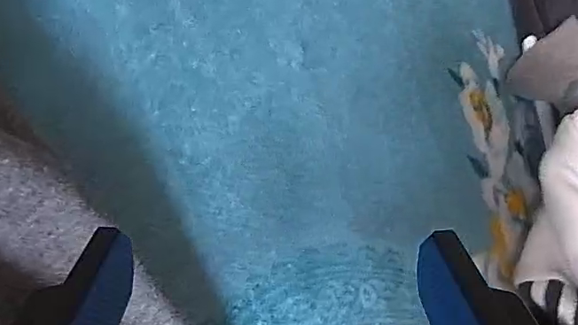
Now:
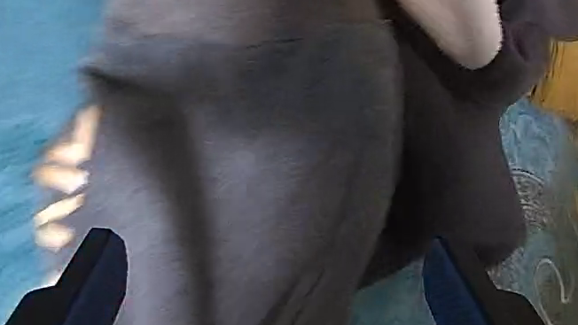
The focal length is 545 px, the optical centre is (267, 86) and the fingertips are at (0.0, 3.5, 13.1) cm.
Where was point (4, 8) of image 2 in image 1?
[406, 151]
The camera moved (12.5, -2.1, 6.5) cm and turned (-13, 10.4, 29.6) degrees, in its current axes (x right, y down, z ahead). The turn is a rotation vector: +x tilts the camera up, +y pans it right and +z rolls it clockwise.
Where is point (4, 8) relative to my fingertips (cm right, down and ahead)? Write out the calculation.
In image 1: (406, 151)
Lens distortion: too large to triangulate
Estimated depth ≈ 20.9 cm
Right of the camera ≈ -11.1 cm
Down from the camera ≈ -3.3 cm
From the fingertips = (right, down, depth) − fingertips = (-11.1, -3.3, 20.9) − (0.0, 3.5, 13.1) = (-11.1, -6.8, 7.8) cm
Between the fingers? no
